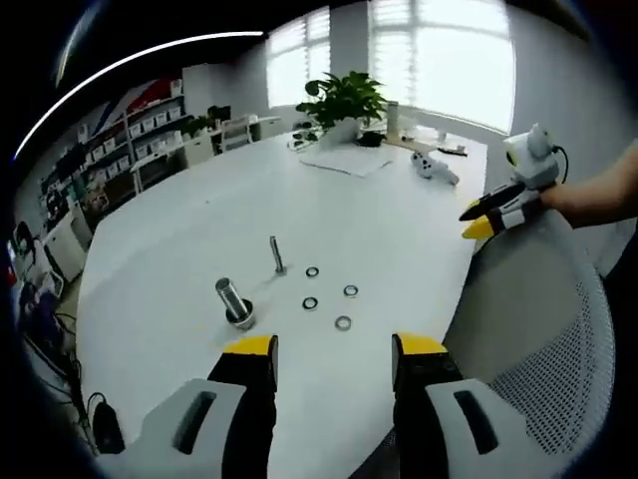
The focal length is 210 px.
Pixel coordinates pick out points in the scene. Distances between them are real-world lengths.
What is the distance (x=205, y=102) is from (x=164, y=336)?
544.3cm

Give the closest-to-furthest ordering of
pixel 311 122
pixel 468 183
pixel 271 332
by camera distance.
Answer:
pixel 271 332
pixel 468 183
pixel 311 122

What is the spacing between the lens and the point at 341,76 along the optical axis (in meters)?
2.126

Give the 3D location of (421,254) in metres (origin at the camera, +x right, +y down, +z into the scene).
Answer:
(0.142, 0.019, 0.308)

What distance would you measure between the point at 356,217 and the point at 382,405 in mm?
321

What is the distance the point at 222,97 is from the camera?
3699 mm

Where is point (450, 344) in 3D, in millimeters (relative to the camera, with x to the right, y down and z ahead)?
(141, 120, 198)

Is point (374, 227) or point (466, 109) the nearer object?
point (374, 227)

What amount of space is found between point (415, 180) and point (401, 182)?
51 millimetres

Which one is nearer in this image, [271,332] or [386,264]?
[271,332]

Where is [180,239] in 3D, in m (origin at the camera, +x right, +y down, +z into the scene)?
(-0.319, -0.006, 0.367)

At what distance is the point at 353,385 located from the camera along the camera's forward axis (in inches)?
6.73

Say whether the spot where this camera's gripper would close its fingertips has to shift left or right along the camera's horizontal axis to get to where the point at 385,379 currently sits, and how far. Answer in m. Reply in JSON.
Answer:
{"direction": "right", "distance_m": 0.057}

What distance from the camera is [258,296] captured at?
261mm

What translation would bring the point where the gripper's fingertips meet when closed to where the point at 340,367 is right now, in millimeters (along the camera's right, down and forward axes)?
(13, 76, 63)

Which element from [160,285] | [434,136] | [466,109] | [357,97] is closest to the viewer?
[160,285]

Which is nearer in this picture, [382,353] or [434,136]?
[382,353]

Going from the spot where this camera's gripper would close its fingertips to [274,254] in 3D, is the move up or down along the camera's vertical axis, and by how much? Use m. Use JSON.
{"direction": "up", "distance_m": 0.035}

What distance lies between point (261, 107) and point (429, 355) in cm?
477.8

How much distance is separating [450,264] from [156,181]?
476.6 centimetres

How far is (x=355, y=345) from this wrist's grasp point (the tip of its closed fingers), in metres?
0.105

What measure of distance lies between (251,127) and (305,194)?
2930 millimetres

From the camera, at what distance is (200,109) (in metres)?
3.457

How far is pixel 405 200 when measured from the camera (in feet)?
1.468

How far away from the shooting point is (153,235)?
390 mm

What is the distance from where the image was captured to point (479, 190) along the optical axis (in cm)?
50.4

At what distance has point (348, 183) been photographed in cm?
52.4
